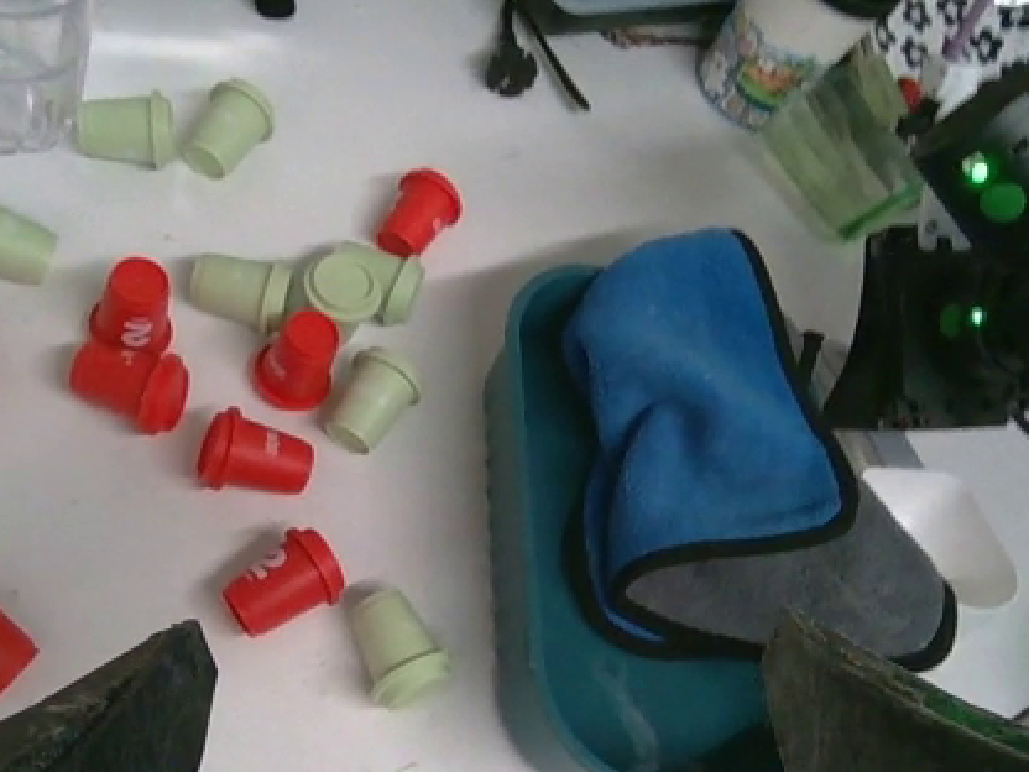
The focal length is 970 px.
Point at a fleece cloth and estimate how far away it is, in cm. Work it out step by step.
Location: (728, 515)
Endpoints: (578, 573), (827, 432)
Apparent size = sqrt((827 - 578)^2 + (573 - 432)^2) = 286 px
Physical size: about 13.1 cm
Depth = focal length * physical size / apparent size = 970 * 13.1 / 286 = 44.4 cm
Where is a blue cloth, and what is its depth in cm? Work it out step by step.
Location: (721, 463)
Endpoints: (608, 268), (729, 555)
Apparent size = sqrt((729 - 608)^2 + (555 - 268)^2) = 311 px
Physical size: about 14.2 cm
Depth = focal length * physical size / apparent size = 970 * 14.2 / 311 = 44.3 cm
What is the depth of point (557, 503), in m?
0.476
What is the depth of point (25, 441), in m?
0.404
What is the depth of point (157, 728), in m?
0.125
